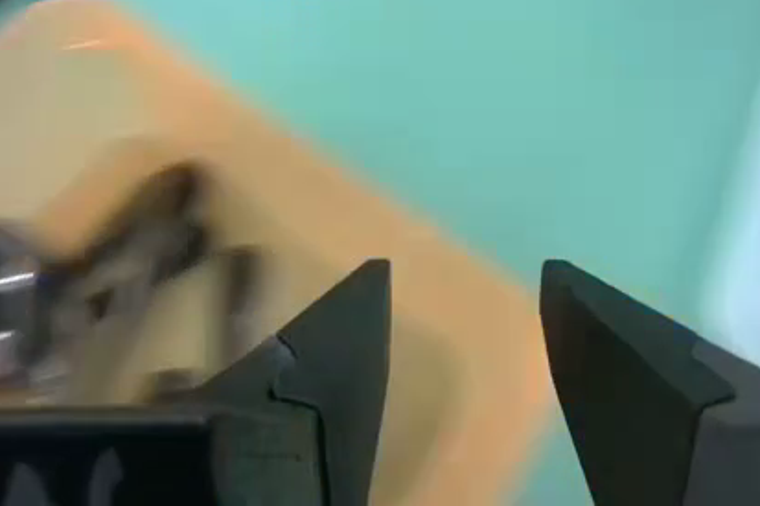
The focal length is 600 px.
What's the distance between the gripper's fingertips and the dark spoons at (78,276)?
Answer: 16.1 centimeters
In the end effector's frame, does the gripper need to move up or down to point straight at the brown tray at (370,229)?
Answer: down
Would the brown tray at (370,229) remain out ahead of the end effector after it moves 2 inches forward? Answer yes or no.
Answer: yes
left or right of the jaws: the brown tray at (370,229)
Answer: left
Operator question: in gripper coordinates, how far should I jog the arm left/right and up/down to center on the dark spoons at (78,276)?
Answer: left by 12.7 centimeters, then down by 4.6 centimeters
